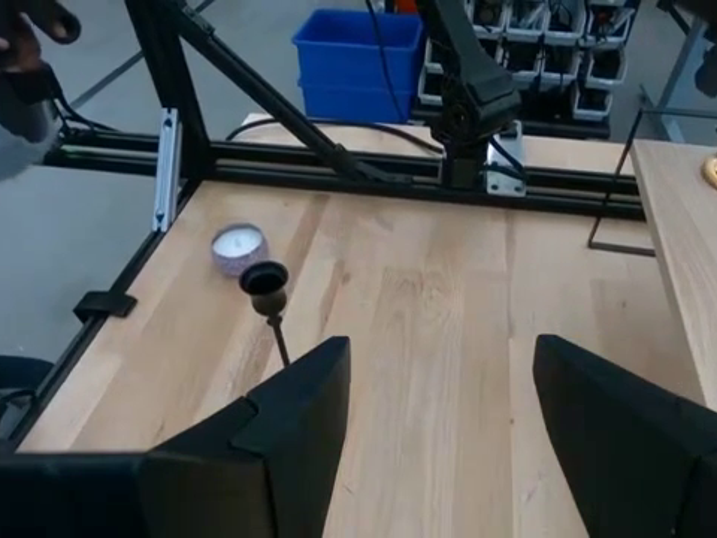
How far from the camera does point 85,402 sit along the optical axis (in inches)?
18.31

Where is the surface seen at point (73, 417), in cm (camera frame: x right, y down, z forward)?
(-25.8, 13.5, 45.6)

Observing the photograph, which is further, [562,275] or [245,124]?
[245,124]

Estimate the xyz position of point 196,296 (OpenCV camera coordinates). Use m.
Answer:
(-0.179, 0.031, 0.550)

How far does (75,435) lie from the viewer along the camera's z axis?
1.455 ft

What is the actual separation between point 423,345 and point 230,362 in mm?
192

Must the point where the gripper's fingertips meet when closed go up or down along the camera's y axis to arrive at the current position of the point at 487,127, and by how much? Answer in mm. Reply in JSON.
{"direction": "up", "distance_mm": 181}

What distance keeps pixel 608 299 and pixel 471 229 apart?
182mm

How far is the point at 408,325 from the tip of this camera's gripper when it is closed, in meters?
0.401

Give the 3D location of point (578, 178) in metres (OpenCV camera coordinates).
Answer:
(0.300, -0.123, 0.635)

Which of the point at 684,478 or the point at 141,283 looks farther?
the point at 141,283

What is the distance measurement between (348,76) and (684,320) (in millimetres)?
2081

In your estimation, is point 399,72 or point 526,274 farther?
point 399,72

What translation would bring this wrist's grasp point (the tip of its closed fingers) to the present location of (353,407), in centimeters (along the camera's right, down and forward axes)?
(-2.3, 10.8, 33.7)

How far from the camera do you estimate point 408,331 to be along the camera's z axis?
1.644ft

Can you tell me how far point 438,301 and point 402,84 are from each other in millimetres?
1827

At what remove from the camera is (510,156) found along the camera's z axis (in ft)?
2.143

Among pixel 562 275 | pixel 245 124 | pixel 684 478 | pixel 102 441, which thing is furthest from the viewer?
pixel 245 124

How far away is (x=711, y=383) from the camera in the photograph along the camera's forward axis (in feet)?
0.927

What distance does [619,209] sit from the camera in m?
0.601

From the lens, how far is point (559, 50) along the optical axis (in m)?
1.962

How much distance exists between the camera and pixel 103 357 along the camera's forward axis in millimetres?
500

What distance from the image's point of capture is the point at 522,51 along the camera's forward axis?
6.545 ft

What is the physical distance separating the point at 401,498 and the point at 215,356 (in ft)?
0.746

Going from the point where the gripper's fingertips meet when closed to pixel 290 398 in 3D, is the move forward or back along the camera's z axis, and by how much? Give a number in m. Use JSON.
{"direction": "back", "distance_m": 0.033}

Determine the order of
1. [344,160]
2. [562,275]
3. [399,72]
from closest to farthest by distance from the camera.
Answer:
1. [562,275]
2. [344,160]
3. [399,72]

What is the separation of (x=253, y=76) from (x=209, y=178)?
17.7cm
